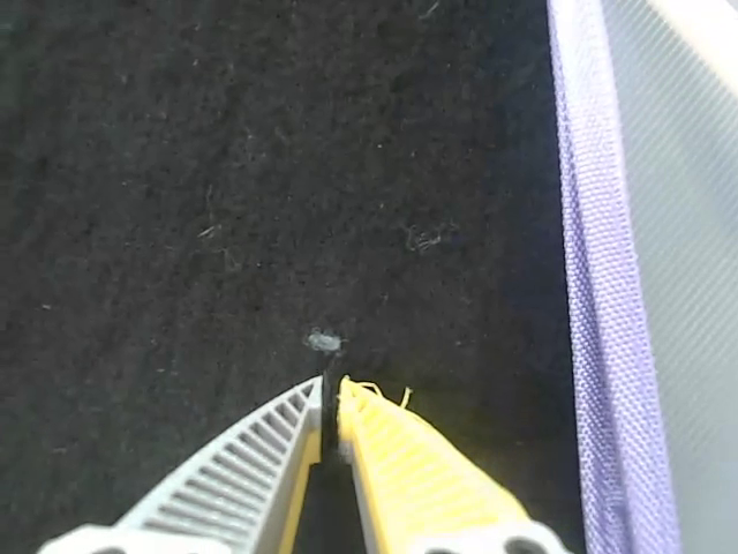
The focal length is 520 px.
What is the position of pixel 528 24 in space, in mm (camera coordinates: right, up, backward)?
(48, 69, -147)

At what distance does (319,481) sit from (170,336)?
2.04 inches

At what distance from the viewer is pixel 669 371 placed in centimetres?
13.8

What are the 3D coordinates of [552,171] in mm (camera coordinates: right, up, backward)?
(53, 27, -142)

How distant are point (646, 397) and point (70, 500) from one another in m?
0.140

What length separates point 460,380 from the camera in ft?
0.442

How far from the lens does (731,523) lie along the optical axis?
0.441 ft

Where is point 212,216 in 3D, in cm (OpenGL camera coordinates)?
(-3.8, 1.5, -13.7)

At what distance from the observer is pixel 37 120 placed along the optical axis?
0.453 ft

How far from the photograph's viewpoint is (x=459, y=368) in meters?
0.135

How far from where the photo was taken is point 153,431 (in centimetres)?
13.1

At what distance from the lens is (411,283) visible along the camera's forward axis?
0.137 meters

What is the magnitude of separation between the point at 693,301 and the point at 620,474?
52 millimetres

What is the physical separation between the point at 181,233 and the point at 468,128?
0.267 feet

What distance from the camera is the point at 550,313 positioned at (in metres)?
0.137

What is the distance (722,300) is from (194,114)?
0.150 m

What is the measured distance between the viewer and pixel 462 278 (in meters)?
0.137
